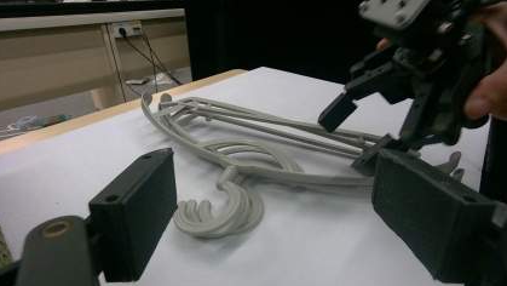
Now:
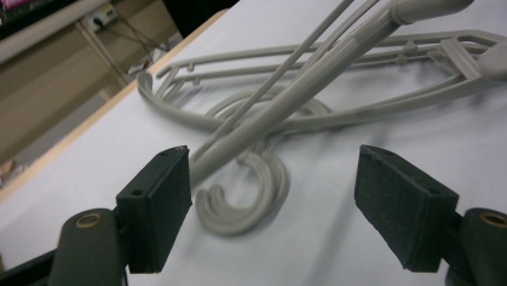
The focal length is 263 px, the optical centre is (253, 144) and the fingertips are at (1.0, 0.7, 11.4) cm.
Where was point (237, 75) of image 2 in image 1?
[241, 126]
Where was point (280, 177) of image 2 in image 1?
[255, 209]
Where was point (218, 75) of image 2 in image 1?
[227, 121]
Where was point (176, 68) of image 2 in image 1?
[196, 102]
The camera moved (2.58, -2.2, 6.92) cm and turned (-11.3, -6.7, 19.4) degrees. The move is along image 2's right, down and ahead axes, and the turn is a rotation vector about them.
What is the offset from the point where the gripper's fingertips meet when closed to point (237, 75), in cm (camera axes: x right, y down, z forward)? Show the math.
Same point in image 1: (241, 126)
Lens distortion: small
Without the rotation = (241, 126) rotated by (11.3, 6.7, -19.4) degrees = (257, 73)
Disparity in x = 257 − 237 = 20 px
Pixels from centre = 257 − 253 = 4 px
Depth = (focal length × move right − pixels from centre × move ahead) / disparity = (263 × 2.58 − 4 × 6.92) / 20 = (678.54 − 27.68) / 20 = 650.86 / 20 = 32.5 cm
Right of the camera = (x − centre x) × depth / focal length = (237 − 253) × 32.5 / 263 = -2.0 cm
Down from the camera = (y − centre y) × depth / focal length = (75 − 144) × 32.5 / 263 = -8.5 cm
From the fingertips = (right, down, depth) − fingertips = (-2.0, -8.5, 32.5) − (1.0, 0.7, 11.4) = (-3.0, -9.2, 21.1) cm
Between the fingers? no
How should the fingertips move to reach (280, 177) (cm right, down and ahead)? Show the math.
Same point in image 1: (255, 209)
Lens distortion: small
Without the rotation = (255, 209) rotated by (11.3, 6.7, -19.4) degrees = (298, 148)
Disparity in y = 148 − 177 = -29 px
Pixels from centre = 148 − 144 = 4 px
Depth = (focal length × move down − pixels from centre × move ahead) / disparity = (263 × (-2.2) − 4 × 6.92) / (-29) = (-578.6 − 27.68) / (-29) = -606.28 / (-29) = 20.9 cm
Right of the camera = (x − centre x) × depth / focal length = (280 − 253) × 20.9 / 263 = 2.1 cm
Down from the camera = (y − centre y) × depth / focal length = (177 − 144) × 20.9 / 263 = 2.6 cm
From the fingertips = (right, down, depth) − fingertips = (2.1, 2.6, 20.9) − (1.0, 0.7, 11.4) = (1.1, 1.9, 9.5) cm
Between the fingers? no
